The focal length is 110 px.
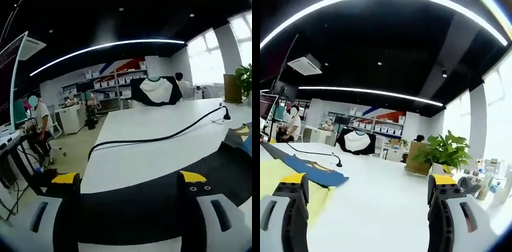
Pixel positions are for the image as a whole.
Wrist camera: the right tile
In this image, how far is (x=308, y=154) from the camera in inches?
23.94

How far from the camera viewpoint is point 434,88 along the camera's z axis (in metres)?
3.20

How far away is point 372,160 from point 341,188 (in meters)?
0.68

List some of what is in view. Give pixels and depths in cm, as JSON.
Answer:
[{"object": "potted plant", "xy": [441, 152], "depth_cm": 64.9}]

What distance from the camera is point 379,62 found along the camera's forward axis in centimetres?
223.7

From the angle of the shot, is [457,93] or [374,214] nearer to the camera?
[374,214]

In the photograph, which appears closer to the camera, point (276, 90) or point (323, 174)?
point (323, 174)

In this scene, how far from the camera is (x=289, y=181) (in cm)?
6.2

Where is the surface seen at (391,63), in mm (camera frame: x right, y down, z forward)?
(192, -1587, 2524)

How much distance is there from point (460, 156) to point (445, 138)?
17.2 centimetres

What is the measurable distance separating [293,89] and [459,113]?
4511mm

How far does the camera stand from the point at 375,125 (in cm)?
535.3

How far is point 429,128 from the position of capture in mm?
5366

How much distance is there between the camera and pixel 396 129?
17.468ft

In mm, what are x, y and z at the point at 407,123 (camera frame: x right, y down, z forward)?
(1053, -115, 5404)

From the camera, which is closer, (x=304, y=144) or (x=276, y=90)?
(x=304, y=144)

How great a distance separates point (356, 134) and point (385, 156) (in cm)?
174.9

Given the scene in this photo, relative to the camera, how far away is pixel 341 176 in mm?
444
